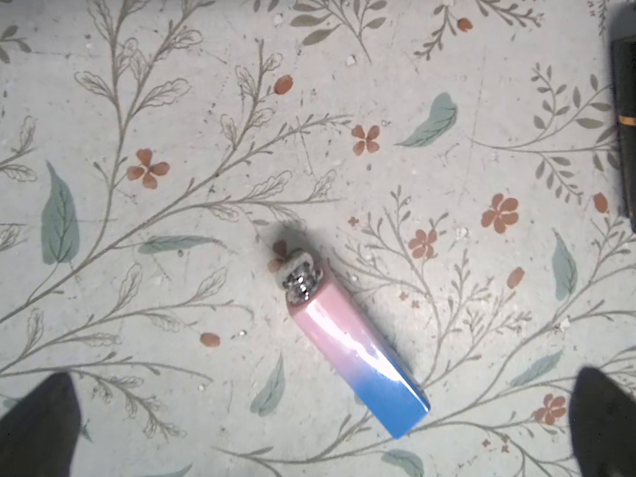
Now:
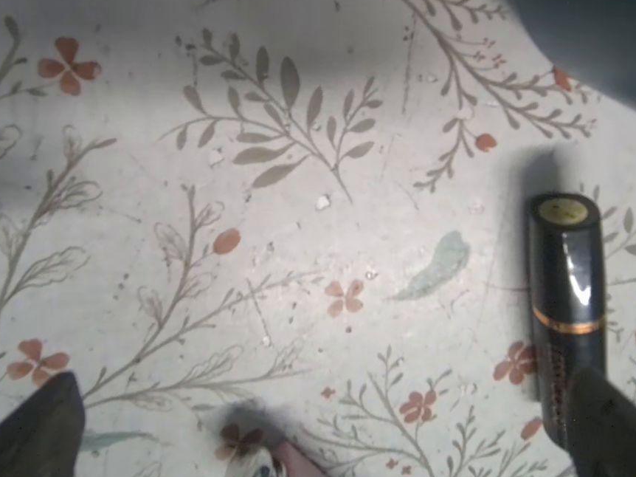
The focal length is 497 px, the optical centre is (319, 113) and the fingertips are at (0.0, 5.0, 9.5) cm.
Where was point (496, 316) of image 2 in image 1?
[480, 169]
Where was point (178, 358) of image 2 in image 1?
[245, 176]
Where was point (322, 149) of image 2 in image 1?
[350, 20]
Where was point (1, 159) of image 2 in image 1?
[141, 9]
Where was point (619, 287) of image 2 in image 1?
[576, 154]
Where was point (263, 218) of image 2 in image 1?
[308, 69]
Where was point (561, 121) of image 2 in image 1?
[518, 13]
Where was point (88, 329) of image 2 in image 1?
[185, 145]
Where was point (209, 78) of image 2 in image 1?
out of view
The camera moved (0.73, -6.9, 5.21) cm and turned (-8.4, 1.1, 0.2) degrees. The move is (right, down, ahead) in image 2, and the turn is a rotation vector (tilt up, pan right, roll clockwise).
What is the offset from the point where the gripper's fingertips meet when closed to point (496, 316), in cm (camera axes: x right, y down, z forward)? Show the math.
Match in image 1: (480, 169)
Lens distortion: small
Corrected for the turn = (480, 169) rotated by (8.4, -1.1, -0.2) degrees = (469, 95)
Disparity in y = 95 − 316 = -221 px
Pixels from centre = 95 − 113 = -18 px
Depth = (focal length × move down − pixels from centre × move ahead) / disparity = (497 × (-6.9) − (-18) × 5.21) / (-221) = (-3429.3 − (-93.78)) / (-221) = -3335.52 / (-221) = 15.1 cm
Right of the camera ≈ 5.4 cm
Down from the camera ≈ 5.8 cm
Offset = (right, down, depth) − fingertips = (5.4, 5.8, 15.1) − (0.0, 5.0, 9.5) = (5.4, 0.8, 5.6) cm
If I closed now, would that point be between the fingertips? no
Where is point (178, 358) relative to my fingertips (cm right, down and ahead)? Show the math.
Match in image 1: (245, 176)
Lens distortion: small
Corrected for the turn = (245, 176) rotated by (8.4, -1.1, -0.2) degrees = (236, 103)
Disparity in y = 103 − 358 = -255 px
Pixels from centre = 103 − 113 = -10 px
Depth = (focal length × move down − pixels from centre × move ahead) / disparity = (497 × (-6.9) − (-10) × 5.21) / (-255) = (-3429.3 − (-52.1)) / (-255) = -3377.2 / (-255) = 13.2 cm
Right of the camera ≈ -3.8 cm
Down from the camera ≈ 6.1 cm
Offset = (right, down, depth) − fingertips = (-3.8, 6.1, 13.2) − (0.0, 5.0, 9.5) = (-3.8, 1.1, 3.7) cm
If I closed now, would that point be between the fingertips? no
